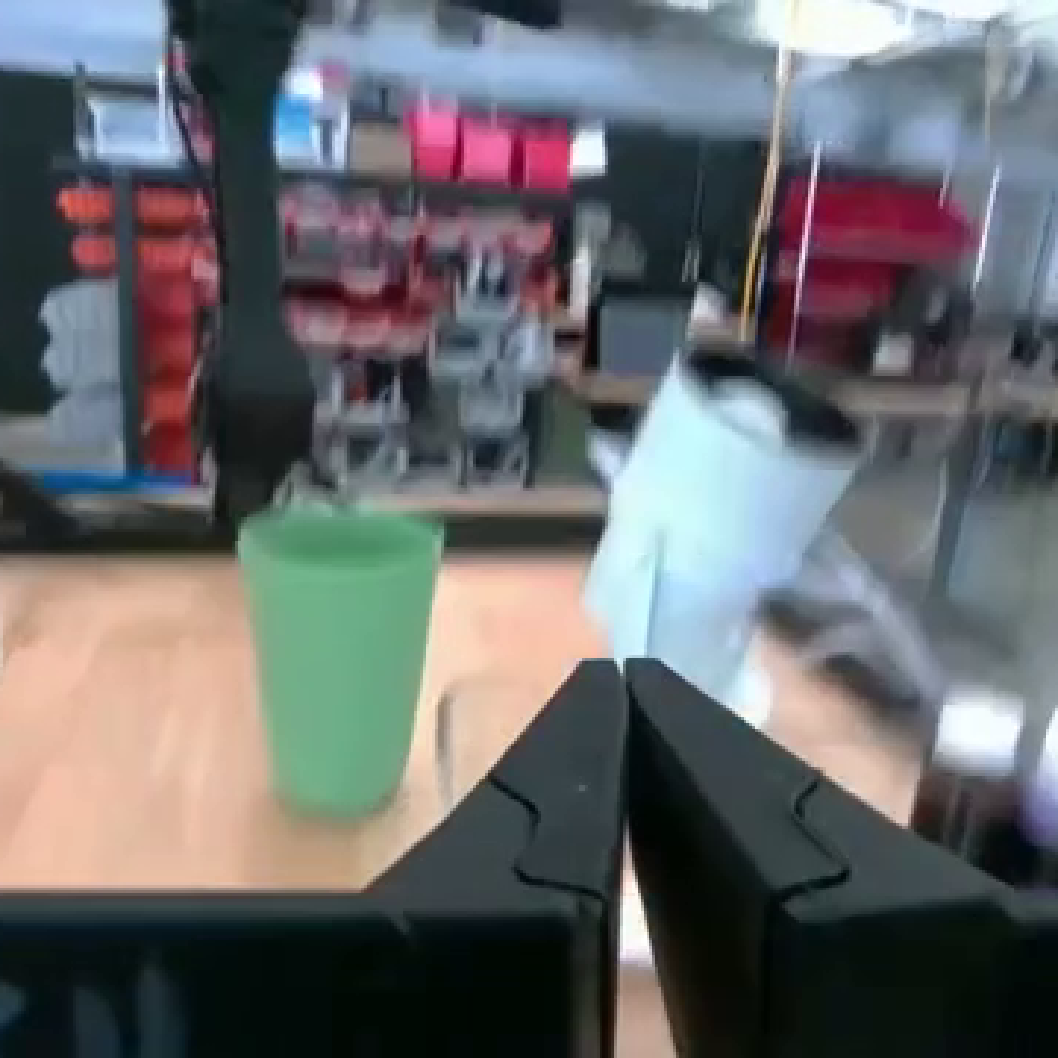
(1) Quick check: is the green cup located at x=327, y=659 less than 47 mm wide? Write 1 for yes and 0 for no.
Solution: 0
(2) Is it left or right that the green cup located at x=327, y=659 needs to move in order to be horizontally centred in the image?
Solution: right
